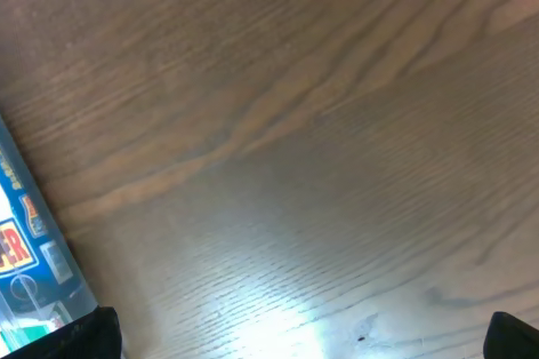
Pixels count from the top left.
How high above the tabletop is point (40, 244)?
2.9cm

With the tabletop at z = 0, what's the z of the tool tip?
22.5cm

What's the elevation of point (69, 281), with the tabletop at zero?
2.3cm

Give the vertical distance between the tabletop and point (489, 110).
0.0cm

